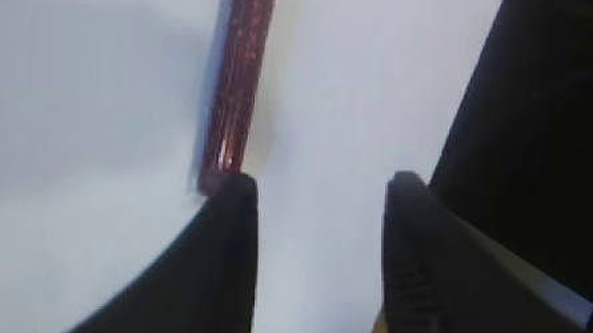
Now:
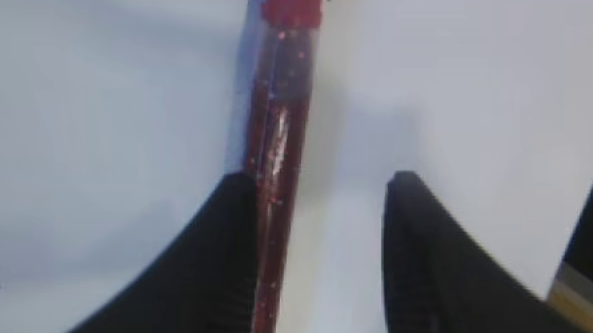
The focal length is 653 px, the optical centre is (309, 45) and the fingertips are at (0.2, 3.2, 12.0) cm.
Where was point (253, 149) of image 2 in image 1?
[237, 12]
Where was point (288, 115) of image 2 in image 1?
out of view
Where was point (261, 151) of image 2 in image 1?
[242, 13]
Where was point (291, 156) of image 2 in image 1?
[262, 21]
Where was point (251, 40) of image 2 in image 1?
out of view
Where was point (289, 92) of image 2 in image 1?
out of view
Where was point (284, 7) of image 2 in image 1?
out of view
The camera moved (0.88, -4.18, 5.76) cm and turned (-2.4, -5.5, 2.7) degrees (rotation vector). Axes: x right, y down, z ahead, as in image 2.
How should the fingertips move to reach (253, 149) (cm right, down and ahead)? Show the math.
In image 1: (237, 12)
Lens distortion: small
Corrected for the turn = (237, 12) rotated by (2.4, 5.5, -2.7) degrees = (298, -13)
Disparity in y = -13 - 149 = -162 px
Pixels from centre = -13 - 45 = -58 px
Depth = (focal length · move down - pixels from centre · move ahead) / disparity = (653 · (-4.18) - (-58) · 5.76) / (-162) = (-2729.54 - (-334.08)) / (-162) = -2395.46 / (-162) = 14.8 cm
Right of the camera = (x - centre x) · depth / focal length = (253 - 309) · 14.8 / 653 = -1.3 cm
Down from the camera = (y - centre y) · depth / focal length = (149 - 45) · 14.8 / 653 = 2.4 cm
From the fingertips = (right, down, depth) - fingertips = (-1.3, 2.4, 14.8) - (0.2, 3.2, 12.0) = (-1.5, -0.8, 2.8) cm
Is that point where the fingertips would close? no
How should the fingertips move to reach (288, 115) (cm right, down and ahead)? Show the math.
In image 1: out of view, so can't triangulate
Depth ≈ 14.9 cm
Right of the camera = (x - centre x) · depth / focal length = (288 - 309) · 14.9 / 653 = -0.5 cm
Down from the camera = (y - centre y) · depth / focal length = (115 - 45) · 14.9 / 653 = 1.6 cm
From the fingertips = (right, down, depth) - fingertips = (-0.5, 1.6, 14.9) - (0.2, 3.2, 12.0) = (-0.7, -1.6, 2.9) cm
Is that point where the fingertips would close? no
